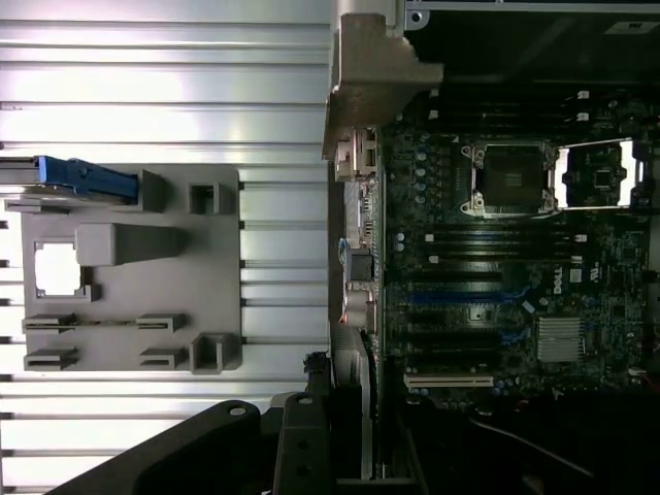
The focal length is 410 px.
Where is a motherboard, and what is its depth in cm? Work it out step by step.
Location: (505, 200)
Edge pixels: (509, 87), (509, 395)
Span in the image = 395 - 87 = 308 px
Actual span ≈ 30.4 cm
Distance = focal length · actual span / span in the image = 410 · 30.4 / 308 = 40.5 cm
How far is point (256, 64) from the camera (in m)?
0.403
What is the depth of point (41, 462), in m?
0.426
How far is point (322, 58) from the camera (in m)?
0.402
